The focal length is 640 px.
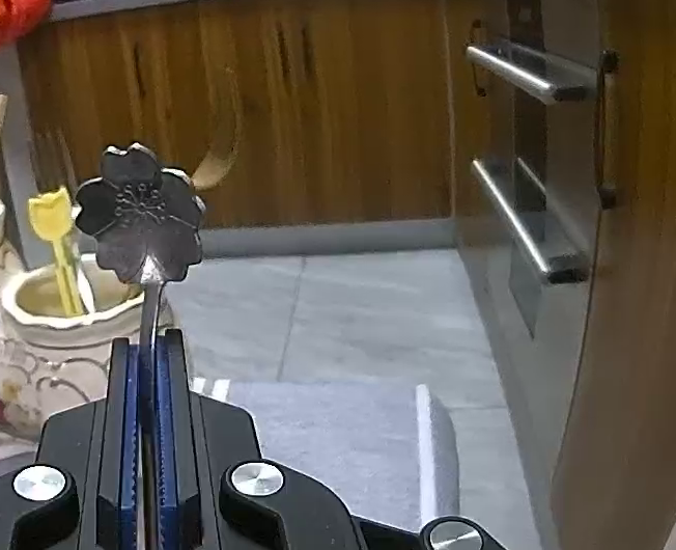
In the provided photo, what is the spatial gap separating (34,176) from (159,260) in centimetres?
183.5

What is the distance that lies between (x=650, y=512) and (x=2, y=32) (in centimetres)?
160.8

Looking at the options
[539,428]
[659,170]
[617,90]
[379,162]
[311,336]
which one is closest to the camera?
[659,170]

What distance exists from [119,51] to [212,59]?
0.863 ft

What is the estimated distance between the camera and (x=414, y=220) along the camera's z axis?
179.0cm

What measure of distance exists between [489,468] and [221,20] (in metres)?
1.256

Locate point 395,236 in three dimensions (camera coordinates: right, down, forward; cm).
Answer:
(16.4, -10.6, 180.4)

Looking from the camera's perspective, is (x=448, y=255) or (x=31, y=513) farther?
(x=448, y=255)

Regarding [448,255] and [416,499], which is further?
[448,255]

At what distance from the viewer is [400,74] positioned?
1.621 meters

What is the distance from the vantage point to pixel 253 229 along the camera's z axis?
1.808 metres

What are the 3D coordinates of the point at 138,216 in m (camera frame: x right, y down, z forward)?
(-0.040, -0.012, 0.124)

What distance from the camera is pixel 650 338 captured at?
0.518 meters

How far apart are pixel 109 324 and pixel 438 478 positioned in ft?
0.568

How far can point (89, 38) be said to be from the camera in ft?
5.187

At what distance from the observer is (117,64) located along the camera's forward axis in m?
1.614

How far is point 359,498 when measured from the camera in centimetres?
29.0

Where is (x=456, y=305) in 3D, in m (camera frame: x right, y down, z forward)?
(0.289, 0.076, 1.527)

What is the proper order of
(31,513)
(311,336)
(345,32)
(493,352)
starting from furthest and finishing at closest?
(345,32) → (311,336) → (493,352) → (31,513)

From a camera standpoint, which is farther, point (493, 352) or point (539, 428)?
point (493, 352)

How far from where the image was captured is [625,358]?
57.6cm

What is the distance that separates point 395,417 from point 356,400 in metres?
0.027

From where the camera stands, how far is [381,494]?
292mm
